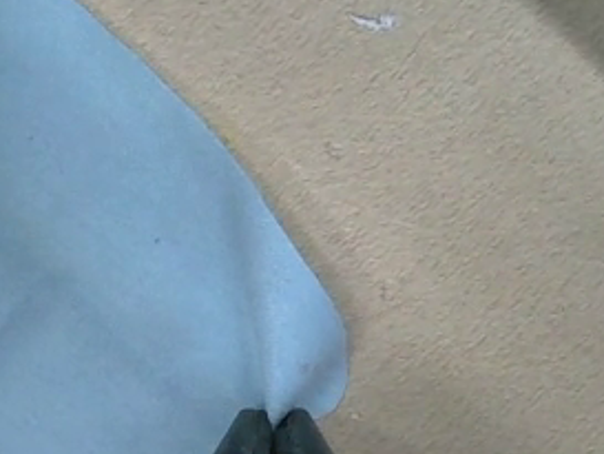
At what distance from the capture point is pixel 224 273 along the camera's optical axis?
5.74 inches

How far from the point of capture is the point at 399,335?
0.481 feet

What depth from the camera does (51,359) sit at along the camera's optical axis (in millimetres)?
150

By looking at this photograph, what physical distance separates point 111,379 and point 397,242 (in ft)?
0.180

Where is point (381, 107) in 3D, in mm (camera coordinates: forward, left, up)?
(141, -13, 18)

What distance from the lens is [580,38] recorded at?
139 mm

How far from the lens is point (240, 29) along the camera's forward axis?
0.140 metres

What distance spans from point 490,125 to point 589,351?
0.041 m

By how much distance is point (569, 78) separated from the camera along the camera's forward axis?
0.457 ft

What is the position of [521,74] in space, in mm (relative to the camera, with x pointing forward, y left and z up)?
(140, -34, 23)

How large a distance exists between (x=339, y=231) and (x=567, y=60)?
44 millimetres

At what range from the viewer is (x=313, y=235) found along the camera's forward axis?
0.475 ft

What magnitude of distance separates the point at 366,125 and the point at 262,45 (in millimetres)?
21

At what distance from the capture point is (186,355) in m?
0.148

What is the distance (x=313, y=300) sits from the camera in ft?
0.478

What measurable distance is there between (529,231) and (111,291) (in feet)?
0.230

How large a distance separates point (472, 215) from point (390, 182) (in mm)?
14

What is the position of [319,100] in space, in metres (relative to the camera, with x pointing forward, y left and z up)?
(0.141, -0.003, 0.020)
